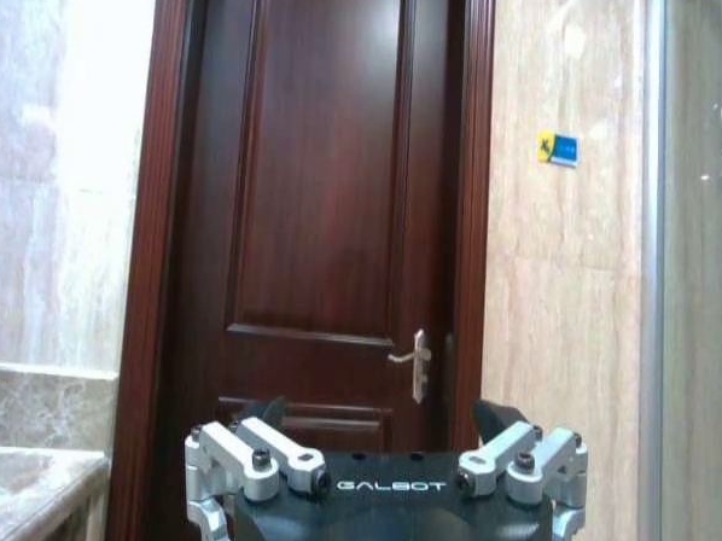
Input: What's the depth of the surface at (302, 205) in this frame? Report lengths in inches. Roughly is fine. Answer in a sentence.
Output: In camera coordinates, the surface at (302, 205) has a depth of 40 in.
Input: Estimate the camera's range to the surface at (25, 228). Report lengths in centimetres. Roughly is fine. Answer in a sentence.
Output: From the lens, the surface at (25, 228) is about 79 cm away.
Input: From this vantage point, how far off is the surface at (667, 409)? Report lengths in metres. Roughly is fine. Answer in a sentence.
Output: The estimated depth of the surface at (667, 409) from the camera is 1.05 m.
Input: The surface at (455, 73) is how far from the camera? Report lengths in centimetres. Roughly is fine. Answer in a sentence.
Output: The estimated depth of the surface at (455, 73) from the camera is 108 cm.
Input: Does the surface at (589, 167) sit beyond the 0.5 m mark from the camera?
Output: Yes
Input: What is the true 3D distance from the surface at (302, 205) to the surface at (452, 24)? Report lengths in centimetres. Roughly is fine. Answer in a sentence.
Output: The estimated distance from the surface at (452, 24) to the surface at (302, 205) is 59 cm.
